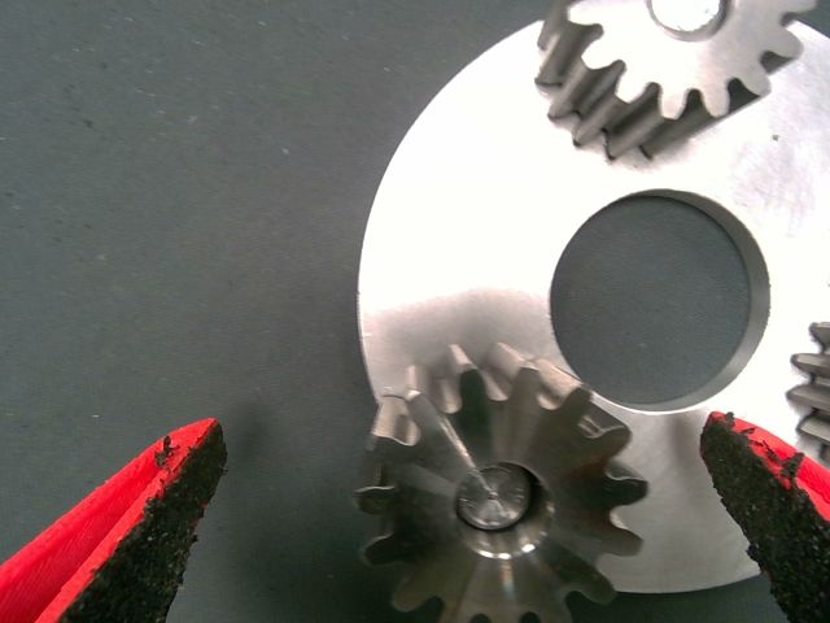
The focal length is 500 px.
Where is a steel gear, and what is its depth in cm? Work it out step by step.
Position in the image: (499, 480)
Edge pixels: (372, 484), (645, 484)
Size in pixels = 645 − 372 = 273 px
Actual size ≈ 4.5 cm
Depth = focal length × actual size / size in pixels = 500 × 4.5 / 273 = 8.2 cm
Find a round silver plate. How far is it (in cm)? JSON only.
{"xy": [488, 191], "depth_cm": 10.9}
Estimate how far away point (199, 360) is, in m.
0.119
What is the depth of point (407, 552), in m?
0.083
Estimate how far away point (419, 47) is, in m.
0.115
